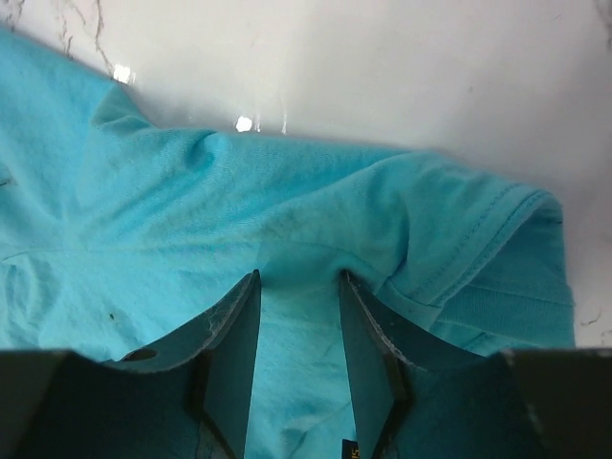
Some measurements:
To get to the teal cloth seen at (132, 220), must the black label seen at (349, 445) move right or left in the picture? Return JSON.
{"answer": "left"}
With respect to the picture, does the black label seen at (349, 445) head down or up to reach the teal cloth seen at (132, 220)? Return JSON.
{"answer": "up"}
